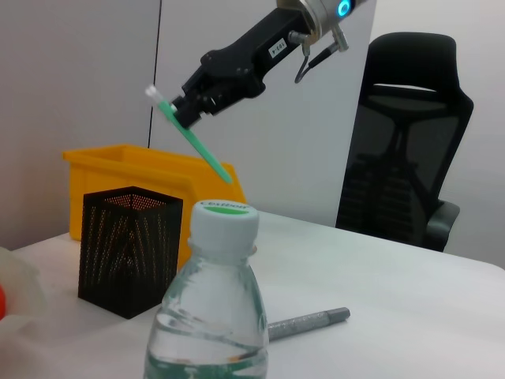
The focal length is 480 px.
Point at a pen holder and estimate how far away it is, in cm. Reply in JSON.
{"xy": [130, 236], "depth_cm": 45.0}
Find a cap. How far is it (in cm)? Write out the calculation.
Position in the image: (223, 224)
Edge pixels: (191, 222), (257, 233)
Size in pixels = √((257 − 191)² + (233 − 222)²) = 67 px
Actual size ≈ 3.0 cm
Depth = focal length × actual size ÷ size in pixels = 480 × 3.0 ÷ 67 = 21.5 cm
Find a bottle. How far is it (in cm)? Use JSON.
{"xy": [209, 333], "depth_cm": 20.3}
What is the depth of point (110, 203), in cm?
45.5
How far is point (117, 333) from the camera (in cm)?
44.0
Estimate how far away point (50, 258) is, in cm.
58.5
